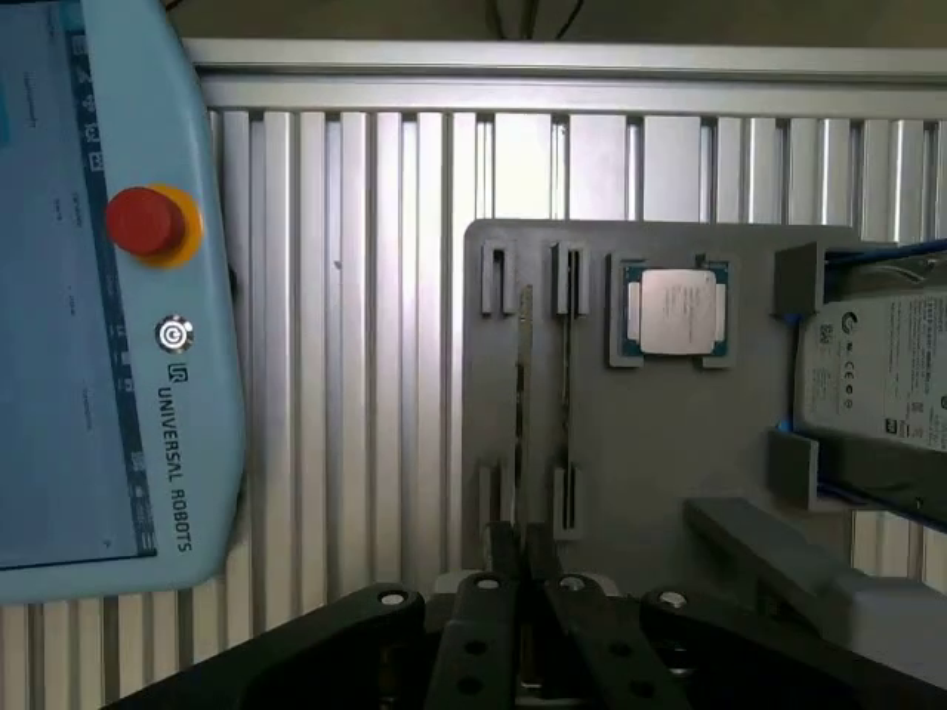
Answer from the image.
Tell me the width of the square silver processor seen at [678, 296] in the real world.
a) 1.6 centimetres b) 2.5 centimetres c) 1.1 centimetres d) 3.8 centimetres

d) 3.8 centimetres

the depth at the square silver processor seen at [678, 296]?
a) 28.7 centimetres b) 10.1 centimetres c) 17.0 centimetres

a) 28.7 centimetres

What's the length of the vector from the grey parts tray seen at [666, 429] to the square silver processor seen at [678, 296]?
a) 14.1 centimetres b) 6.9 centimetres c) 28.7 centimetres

b) 6.9 centimetres

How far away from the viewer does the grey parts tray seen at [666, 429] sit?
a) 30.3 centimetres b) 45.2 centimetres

a) 30.3 centimetres

